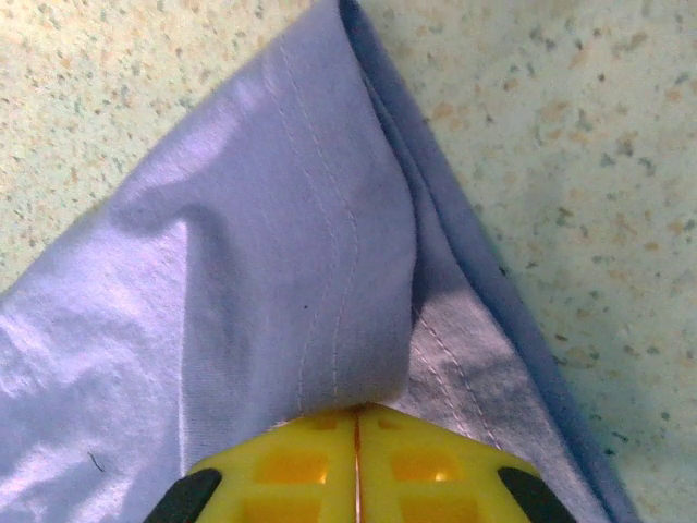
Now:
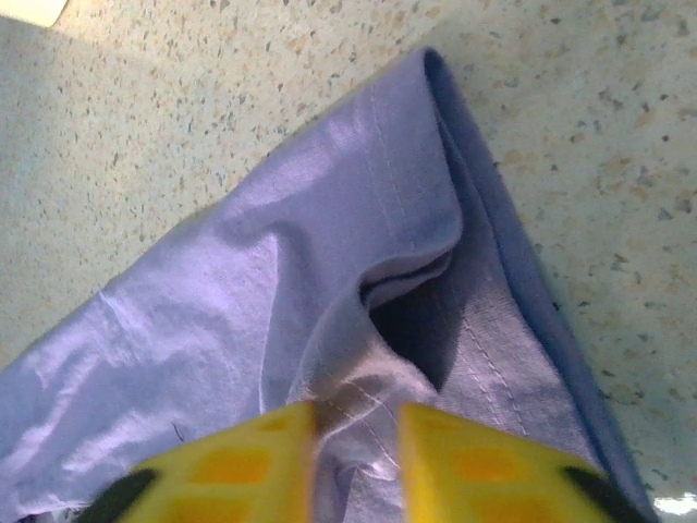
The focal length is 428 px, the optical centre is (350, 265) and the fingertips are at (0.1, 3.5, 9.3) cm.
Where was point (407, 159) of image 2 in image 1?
[331, 118]
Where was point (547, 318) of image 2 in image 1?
[494, 284]
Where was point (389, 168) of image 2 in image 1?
[311, 130]
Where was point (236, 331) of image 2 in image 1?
[152, 338]
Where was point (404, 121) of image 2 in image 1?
[323, 73]
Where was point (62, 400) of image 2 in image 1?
out of view
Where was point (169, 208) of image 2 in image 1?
[61, 205]
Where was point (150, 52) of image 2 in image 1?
[19, 20]
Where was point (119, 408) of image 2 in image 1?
[22, 443]
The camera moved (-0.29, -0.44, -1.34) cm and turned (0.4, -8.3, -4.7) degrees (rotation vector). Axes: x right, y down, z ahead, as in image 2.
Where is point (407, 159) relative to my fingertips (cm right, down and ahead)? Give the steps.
In image 1: (331, 118)
Lens distortion: small
Without the rotation = (331, 118) rotated by (-0.4, 8.3, 4.7) degrees = (405, 122)
Disparity in y = 122 - 159 = -37 px
Pixels from centre = 122 - 265 = -143 px
Depth = (focal length · move down - pixels from centre · move ahead) / disparity = (428 · (-0.44) - (-143) · (-1.34)) / (-37) = (-188.32 - 191.62) / (-37) = -379.94 / (-37) = 10.3 cm
Right of the camera = (x - centre x) · depth / focal length = (407 - 350) · 10.3 / 428 = 1.4 cm
Down from the camera = (y - centre y) · depth / focal length = (159 - 265) · 10.3 / 428 = -2.6 cm
From the fingertips = (right, down, depth) - fingertips = (1.4, -2.6, 10.3) - (0.1, 3.5, 9.3) = (1.3, -6.1, 1.0) cm
Would the fingertips close on that exact spot? no
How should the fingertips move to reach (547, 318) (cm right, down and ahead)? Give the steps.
In image 1: (494, 284)
Lens distortion: small
Without the rotation = (494, 284) rotated by (-0.4, 8.3, 4.7) degrees = (565, 303)
Disparity in x = 565 - 547 = 18 px
Pixels from centre = 565 - 350 = 215 px
Depth = (focal length · move right - pixels from centre · move ahead) / disparity = (428 · (-0.29) - 215 · (-1.34)) / 18 = (-124.12 - (-288.1)) / 18 = 163.98 / 18 = 9.1 cm
Right of the camera = (x - centre x) · depth / focal length = (547 - 350) · 9.1 / 428 = 4.2 cm
Down from the camera = (y - centre y) · depth / focal length = (318 - 265) · 9.1 / 428 = 1.1 cm
From the fingertips = (right, down, depth) - fingertips = (4.2, 1.1, 9.1) - (0.1, 3.5, 9.3) = (4.1, -2.4, -0.2) cm
Would the fingertips close on that exact spot? no
